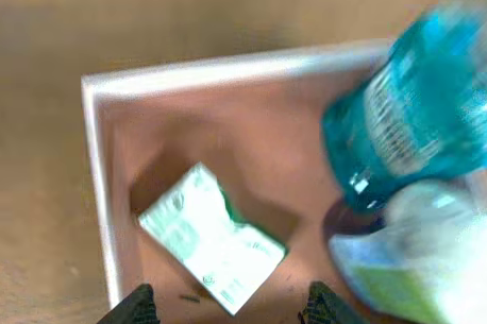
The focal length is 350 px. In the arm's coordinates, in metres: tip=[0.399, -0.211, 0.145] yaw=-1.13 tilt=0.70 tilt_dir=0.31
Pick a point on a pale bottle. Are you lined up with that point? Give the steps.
Pale bottle: at (436, 265)
Where the gripper would land if lowered vertically: (210, 279)
Error right in the image ≈ 0.095 m
Error up in the image ≈ 0.009 m
Image right, in the arm's axes = (cos(yaw), sin(yaw)) = (cos(-1.13), sin(-1.13)) = (0.427, -0.904)
Image up, in the arm's axes = (-sin(yaw), cos(yaw)) = (0.904, 0.427)
Move = error right · image right + error up · image up = 0.095 · (0.427, -0.904) + 0.009 · (0.904, 0.427) = (0.049, -0.082) m
Target = tip + move = (0.399, -0.211) + (0.049, -0.082) = (0.448, -0.293) m
Length of the move = √(0.049² + (-0.082)²) = 0.096 m
Lined up (within 0.02 m)? 0.096 ≥ 0.02, so no
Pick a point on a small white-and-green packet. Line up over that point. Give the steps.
Small white-and-green packet: at (211, 237)
Where the gripper would land if lowered vertically: (210, 279)
Error right in the image ≈ -0.001 m
Error up in the image ≈ 0.026 m
Image right, in the arm's axes = (cos(yaw), sin(yaw)) = (cos(-1.13), sin(-1.13)) = (0.427, -0.904)
Image up, in the arm's axes = (-sin(yaw), cos(yaw)) = (0.904, 0.427)
Move = error right · image right + error up · image up = -0.001 · (0.427, -0.904) + 0.026 · (0.904, 0.427) = (0.023, 0.012) m
Target = tip + move = (0.399, -0.211) + (0.023, 0.012) = (0.422, -0.199) m
Length of the move = √(0.023² + 0.012²) = 0.026 m
Already lined up (within 0.02 m)? 0.026 ≥ 0.02, so no
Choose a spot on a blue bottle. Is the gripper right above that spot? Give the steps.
Blue bottle: at (425, 114)
Where the gripper would land if lowered vertically: (210, 279)
Error right in the image ≈ 0.094 m
Error up in the image ≈ 0.078 m
Image right, in the arm's axes = (cos(yaw), sin(yaw)) = (cos(-1.13), sin(-1.13)) = (0.427, -0.904)
Image up, in the arm's axes = (-sin(yaw), cos(yaw)) = (0.904, 0.427)
Move = error right · image right + error up · image up = 0.094 · (0.427, -0.904) + 0.078 · (0.904, 0.427) = (0.111, -0.052) m
Target = tip + move = (0.399, -0.211) + (0.111, -0.052) = (0.510, -0.263) m
Length of the move = √(0.111² + (-0.052)²) = 0.123 m
Lined up (within 0.02 m)? 0.123 ≥ 0.02, so no
